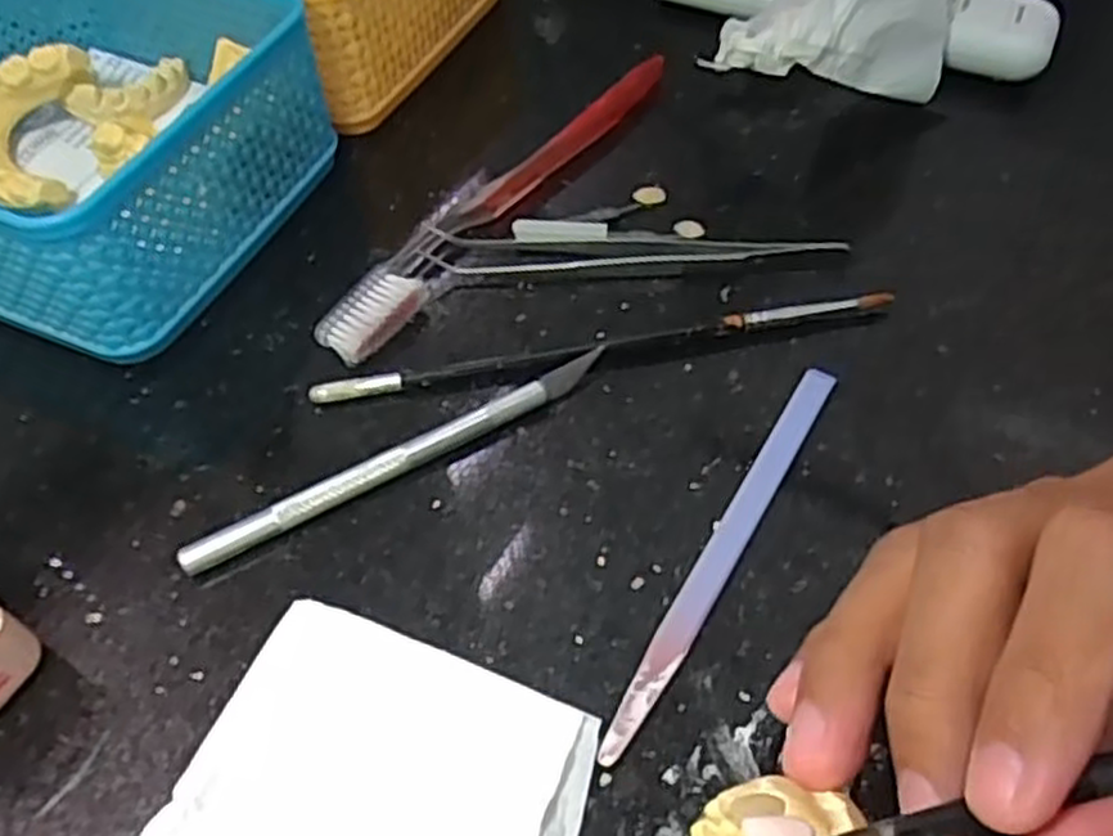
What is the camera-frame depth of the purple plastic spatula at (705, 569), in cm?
26.3
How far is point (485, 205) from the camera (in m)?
0.340
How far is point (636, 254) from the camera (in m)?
0.323
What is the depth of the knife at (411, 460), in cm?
28.1
